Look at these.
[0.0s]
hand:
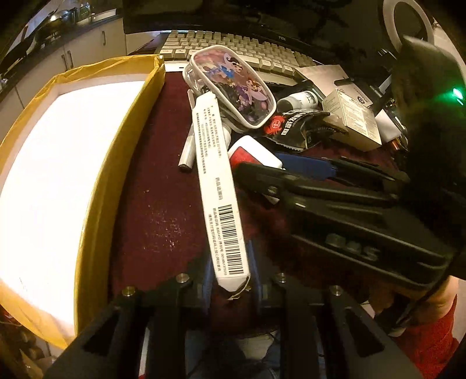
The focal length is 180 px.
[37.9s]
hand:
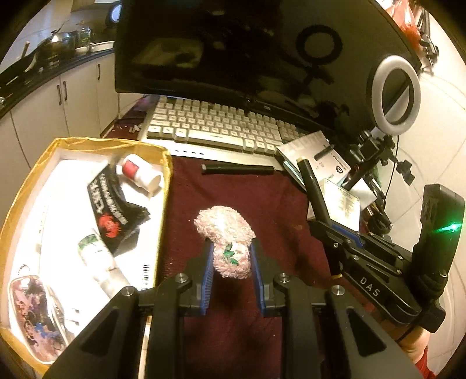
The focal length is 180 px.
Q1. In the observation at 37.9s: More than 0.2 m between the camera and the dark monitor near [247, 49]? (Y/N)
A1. Y

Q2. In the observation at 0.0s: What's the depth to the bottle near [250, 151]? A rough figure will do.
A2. 0.13 m

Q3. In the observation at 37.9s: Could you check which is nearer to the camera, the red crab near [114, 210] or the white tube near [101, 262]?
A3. the white tube

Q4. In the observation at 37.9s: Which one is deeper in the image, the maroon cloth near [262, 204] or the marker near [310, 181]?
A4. the maroon cloth

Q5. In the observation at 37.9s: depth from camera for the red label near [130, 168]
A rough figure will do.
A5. 0.20 m

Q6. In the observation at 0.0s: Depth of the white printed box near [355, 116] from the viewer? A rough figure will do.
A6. 0.21 m

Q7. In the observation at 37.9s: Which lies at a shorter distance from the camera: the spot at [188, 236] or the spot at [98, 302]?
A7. the spot at [98, 302]

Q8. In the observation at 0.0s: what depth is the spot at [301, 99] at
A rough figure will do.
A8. 0.21 m

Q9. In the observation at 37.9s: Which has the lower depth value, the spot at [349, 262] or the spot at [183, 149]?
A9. the spot at [349, 262]

